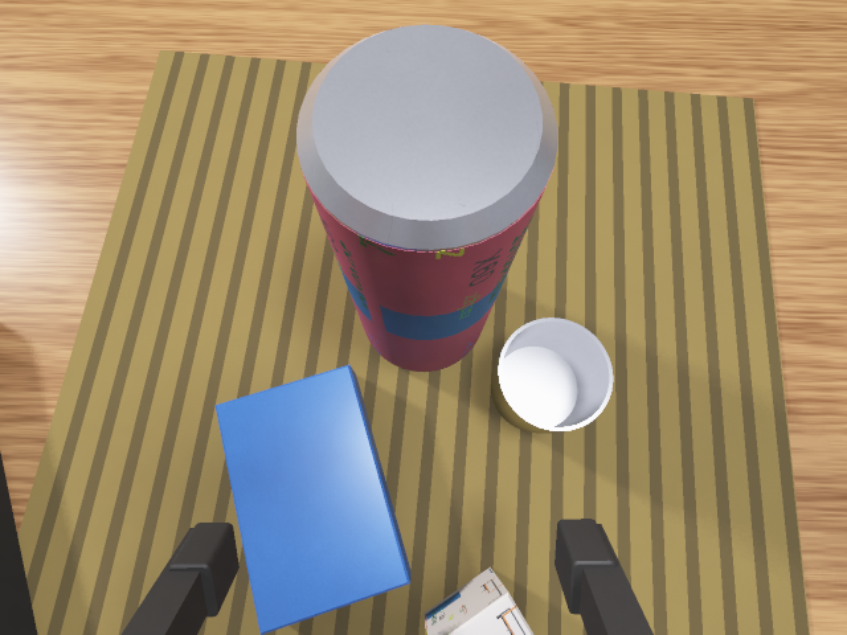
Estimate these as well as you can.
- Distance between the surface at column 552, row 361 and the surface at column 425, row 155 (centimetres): 14 centimeters
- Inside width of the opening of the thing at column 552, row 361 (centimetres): 4 centimeters
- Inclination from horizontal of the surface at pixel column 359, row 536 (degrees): 0°
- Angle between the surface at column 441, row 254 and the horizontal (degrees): 88°
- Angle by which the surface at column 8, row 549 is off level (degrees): 90°
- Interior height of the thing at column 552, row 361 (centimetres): 3 centimeters
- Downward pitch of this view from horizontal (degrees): 74°
